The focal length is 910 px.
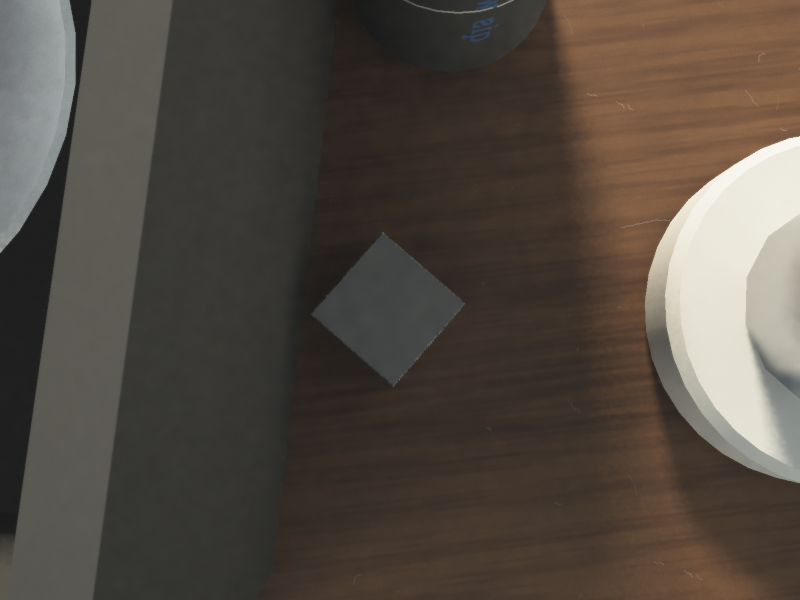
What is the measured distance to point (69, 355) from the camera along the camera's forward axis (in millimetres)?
135

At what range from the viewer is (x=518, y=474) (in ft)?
1.15

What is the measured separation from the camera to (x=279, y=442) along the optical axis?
32.6 centimetres

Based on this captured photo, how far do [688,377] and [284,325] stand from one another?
0.14m

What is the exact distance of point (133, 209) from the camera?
13.7cm

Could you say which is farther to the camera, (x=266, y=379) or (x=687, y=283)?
(x=687, y=283)

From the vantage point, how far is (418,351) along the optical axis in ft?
1.04

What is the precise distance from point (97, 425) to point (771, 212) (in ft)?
0.87

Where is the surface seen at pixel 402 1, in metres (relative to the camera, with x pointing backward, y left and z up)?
(-0.305, -0.001, 0.100)

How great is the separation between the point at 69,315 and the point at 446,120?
250 millimetres

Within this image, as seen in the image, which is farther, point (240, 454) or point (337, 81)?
point (337, 81)

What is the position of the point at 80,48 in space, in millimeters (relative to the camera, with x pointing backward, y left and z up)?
(-363, 128, 101)

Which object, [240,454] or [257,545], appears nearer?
[240,454]

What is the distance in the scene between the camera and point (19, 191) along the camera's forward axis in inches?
11.01

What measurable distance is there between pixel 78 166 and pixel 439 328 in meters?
0.19

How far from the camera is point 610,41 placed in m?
0.37

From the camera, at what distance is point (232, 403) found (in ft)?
0.74
